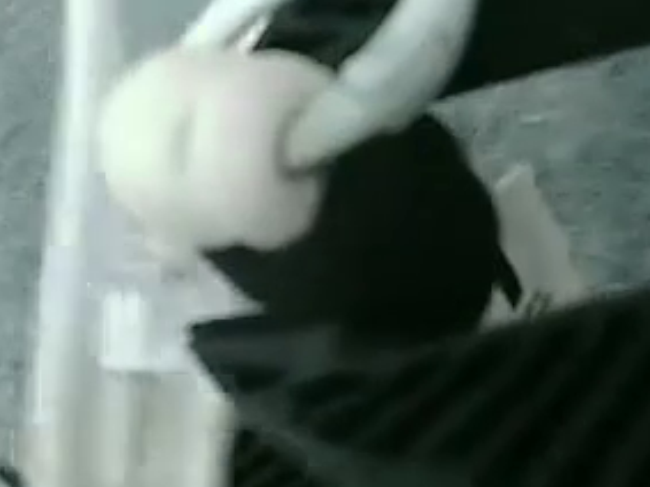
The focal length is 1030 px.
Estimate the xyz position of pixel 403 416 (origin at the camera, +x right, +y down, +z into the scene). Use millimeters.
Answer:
(5, 12, 71)

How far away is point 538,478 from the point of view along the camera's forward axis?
0.204 ft

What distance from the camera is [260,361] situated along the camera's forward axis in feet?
0.288

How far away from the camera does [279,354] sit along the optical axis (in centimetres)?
8.7

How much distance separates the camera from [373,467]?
0.071 meters

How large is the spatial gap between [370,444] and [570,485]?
0.015m

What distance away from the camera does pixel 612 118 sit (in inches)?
10.07

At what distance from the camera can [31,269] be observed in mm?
323

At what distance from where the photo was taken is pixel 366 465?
0.071m

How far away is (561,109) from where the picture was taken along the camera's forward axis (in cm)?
26.2

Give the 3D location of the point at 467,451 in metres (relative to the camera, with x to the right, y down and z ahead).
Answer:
(0.009, 0.013, 0.066)

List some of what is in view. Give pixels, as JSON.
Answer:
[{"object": "bead", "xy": [200, 145]}]
